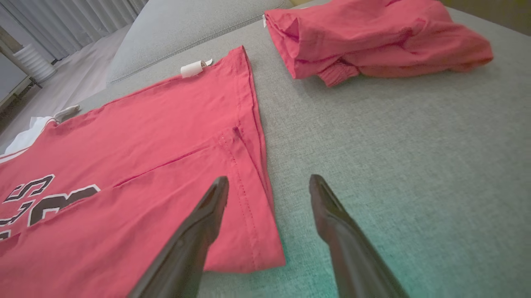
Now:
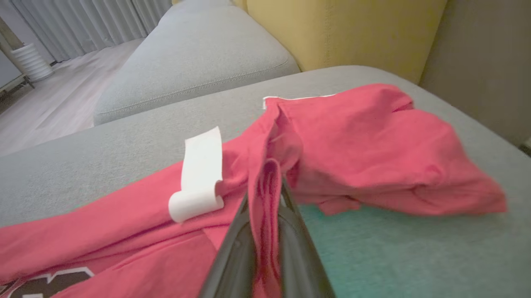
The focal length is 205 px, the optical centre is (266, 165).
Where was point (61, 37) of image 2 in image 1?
[56, 34]
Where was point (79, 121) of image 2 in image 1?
hidden
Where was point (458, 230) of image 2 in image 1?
[449, 82]
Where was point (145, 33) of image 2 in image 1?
[136, 15]
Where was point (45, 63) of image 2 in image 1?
[46, 62]
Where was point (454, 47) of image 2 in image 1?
out of view
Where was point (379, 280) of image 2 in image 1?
[377, 123]
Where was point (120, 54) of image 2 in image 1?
[117, 41]
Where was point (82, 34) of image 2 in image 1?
[76, 27]
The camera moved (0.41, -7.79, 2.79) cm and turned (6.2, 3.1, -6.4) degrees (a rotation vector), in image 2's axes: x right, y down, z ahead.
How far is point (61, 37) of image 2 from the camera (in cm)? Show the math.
Same point in image 1: (56, 34)
Lens distortion: too large to triangulate
Depth by eye ≈ 266.1 cm
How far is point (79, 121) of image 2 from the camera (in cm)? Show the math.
Same point in image 1: hidden, so can't triangulate
Depth by eye ≈ 125.0 cm
